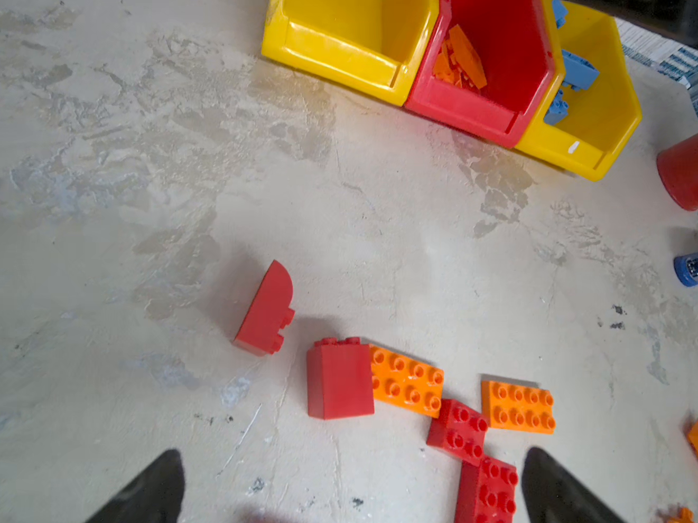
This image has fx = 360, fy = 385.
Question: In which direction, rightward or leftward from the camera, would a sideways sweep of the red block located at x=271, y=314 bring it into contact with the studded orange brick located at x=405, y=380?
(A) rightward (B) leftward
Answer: (A) rightward

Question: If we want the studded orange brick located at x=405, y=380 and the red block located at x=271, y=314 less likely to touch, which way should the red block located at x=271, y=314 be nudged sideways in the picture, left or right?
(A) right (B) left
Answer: (B) left

